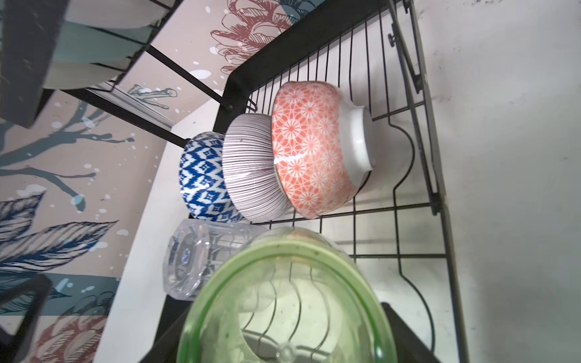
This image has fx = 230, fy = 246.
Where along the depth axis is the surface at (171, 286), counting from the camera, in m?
0.196 m

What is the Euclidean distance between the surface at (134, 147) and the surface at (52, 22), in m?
0.720 m

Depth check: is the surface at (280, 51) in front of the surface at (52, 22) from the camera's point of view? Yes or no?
no

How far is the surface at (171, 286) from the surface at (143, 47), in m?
0.194 m

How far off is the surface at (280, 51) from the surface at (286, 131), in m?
0.240 m

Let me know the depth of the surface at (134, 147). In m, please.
0.707 m

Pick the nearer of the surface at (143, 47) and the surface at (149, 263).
the surface at (143, 47)

